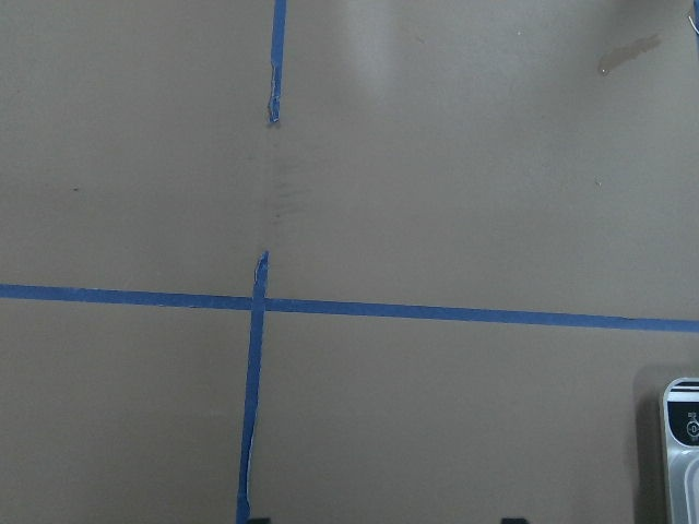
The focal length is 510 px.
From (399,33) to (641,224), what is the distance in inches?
10.53

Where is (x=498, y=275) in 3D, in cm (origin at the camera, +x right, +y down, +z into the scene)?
(12.1, 0.9, 41.4)

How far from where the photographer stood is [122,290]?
378mm

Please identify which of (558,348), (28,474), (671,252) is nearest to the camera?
(28,474)

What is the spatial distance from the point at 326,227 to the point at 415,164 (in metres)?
0.093

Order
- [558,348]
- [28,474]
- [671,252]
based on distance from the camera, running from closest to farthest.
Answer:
1. [28,474]
2. [558,348]
3. [671,252]

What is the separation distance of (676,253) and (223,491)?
0.416m

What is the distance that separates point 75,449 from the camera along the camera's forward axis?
0.355 metres

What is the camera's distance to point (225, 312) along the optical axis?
0.384m

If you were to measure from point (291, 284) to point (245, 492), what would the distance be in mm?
154

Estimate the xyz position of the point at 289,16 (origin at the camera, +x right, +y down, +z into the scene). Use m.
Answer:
(-0.051, -0.212, 0.433)

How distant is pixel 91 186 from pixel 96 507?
0.763 ft

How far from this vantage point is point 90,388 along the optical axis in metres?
0.363

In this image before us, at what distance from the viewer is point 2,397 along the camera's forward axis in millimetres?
355

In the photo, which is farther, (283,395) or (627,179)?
(627,179)

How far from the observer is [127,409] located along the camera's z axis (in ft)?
1.193

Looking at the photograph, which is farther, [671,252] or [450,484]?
[671,252]

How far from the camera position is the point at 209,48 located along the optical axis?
0.420 metres

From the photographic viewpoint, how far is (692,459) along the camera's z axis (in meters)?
0.373

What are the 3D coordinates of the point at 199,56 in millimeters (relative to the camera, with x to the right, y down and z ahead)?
(-124, -172, 417)

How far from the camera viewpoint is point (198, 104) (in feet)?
1.345

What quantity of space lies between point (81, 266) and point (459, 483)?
325mm

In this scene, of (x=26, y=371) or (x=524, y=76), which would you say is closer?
(x=26, y=371)
